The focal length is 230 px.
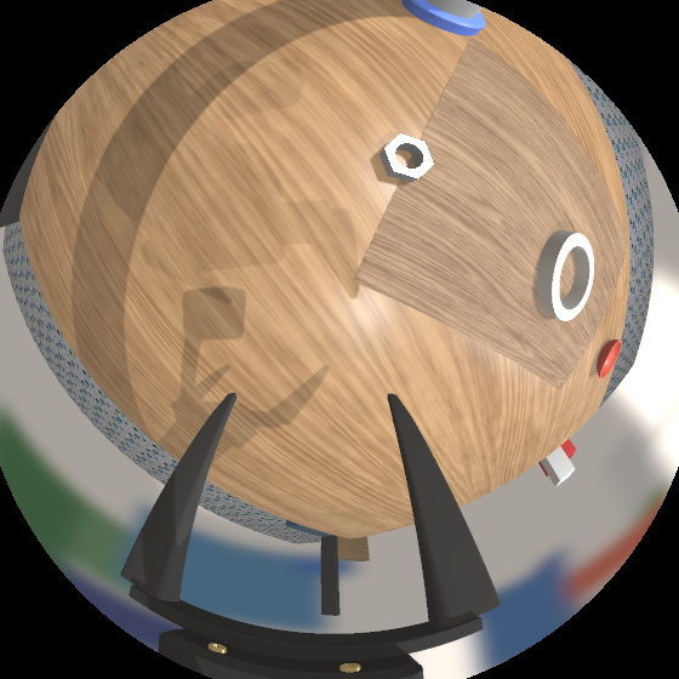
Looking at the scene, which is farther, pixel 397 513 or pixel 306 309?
pixel 397 513

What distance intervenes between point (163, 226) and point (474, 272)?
285mm

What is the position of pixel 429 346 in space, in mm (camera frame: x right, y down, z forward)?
(88, 6, 207)

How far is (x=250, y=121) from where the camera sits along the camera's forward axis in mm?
107

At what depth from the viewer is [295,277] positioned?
0.173 m

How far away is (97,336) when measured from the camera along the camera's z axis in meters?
0.186

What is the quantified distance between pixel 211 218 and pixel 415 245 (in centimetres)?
16.7

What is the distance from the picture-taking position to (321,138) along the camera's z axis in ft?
0.395

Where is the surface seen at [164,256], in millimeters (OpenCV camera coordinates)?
(-162, -77, 154)

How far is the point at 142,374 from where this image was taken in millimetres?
216

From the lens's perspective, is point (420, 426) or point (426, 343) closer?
point (426, 343)

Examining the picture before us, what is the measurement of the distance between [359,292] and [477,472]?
46.5 centimetres

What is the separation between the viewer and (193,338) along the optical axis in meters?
0.195

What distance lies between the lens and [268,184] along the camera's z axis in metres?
0.136

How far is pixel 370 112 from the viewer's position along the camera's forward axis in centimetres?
10.8

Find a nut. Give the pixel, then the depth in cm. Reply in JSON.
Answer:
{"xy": [414, 149], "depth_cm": 11.7}

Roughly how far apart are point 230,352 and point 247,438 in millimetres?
138

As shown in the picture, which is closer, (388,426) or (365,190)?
(365,190)
